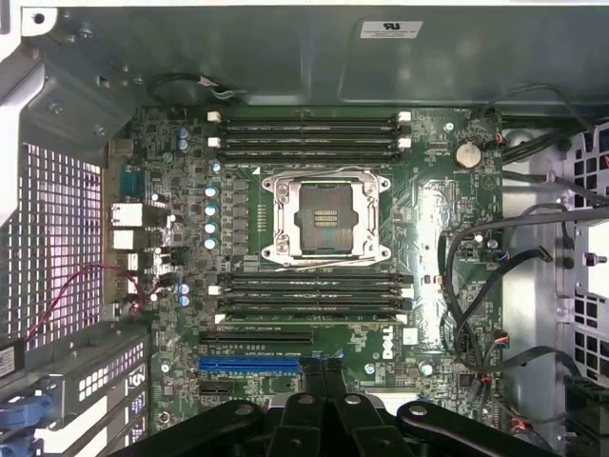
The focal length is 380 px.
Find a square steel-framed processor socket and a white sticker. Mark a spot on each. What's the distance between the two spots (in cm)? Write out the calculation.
Square steel-framed processor socket: pixel (325, 218), depth ≈ 30.3 cm
White sticker: pixel (390, 29), depth ≈ 19.5 cm
Offset across the image ≈ 9.9 cm
Depth offset = 30.3 − 19.5 = 10.8 cm
Distance = √(offset across the image² + depth offset²) = √(9.9² + 10.8²) = 14.7 cm
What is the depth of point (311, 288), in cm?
30.4
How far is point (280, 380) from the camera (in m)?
0.30
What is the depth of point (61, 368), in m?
0.21
